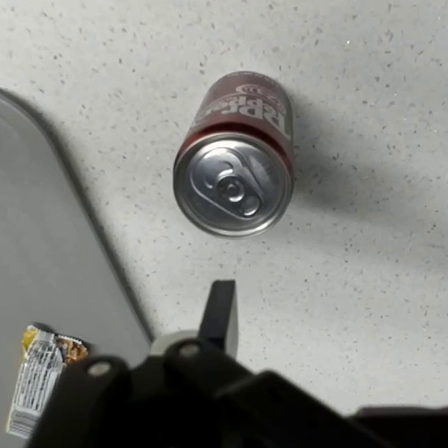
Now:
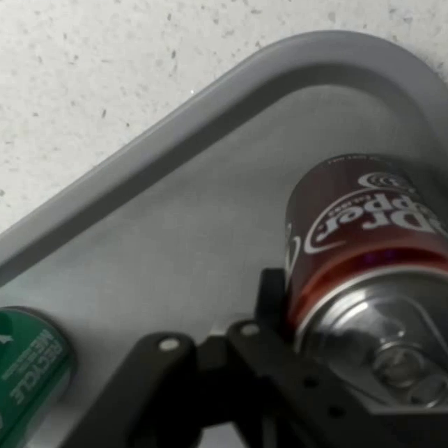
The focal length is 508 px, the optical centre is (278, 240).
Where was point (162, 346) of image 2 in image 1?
on the gripper
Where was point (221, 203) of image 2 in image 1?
out of view
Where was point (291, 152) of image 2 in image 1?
out of view
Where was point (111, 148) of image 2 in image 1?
out of view
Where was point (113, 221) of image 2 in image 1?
out of view
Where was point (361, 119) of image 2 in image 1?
[9, 138]
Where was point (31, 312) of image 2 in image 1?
out of view
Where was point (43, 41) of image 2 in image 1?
out of view
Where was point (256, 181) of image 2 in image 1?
out of view
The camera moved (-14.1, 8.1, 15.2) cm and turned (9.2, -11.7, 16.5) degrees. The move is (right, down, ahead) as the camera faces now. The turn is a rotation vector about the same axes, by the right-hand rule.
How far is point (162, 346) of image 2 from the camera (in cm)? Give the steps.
In image 1: it moves with the camera, so can't triangulate
Depth by eye ≈ 11.7 cm
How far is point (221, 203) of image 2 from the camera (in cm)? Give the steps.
In image 1: out of view, so can't triangulate
Depth by eye ≈ 22.7 cm
